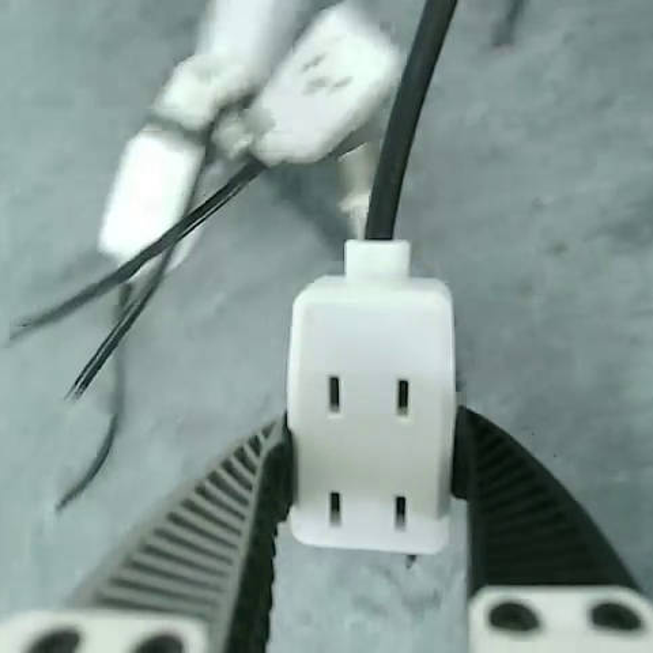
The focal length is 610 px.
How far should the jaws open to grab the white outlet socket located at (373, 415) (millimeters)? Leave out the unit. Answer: 33
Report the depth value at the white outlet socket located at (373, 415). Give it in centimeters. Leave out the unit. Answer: 11.8
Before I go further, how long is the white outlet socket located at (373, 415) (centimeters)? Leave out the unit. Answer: 6.1
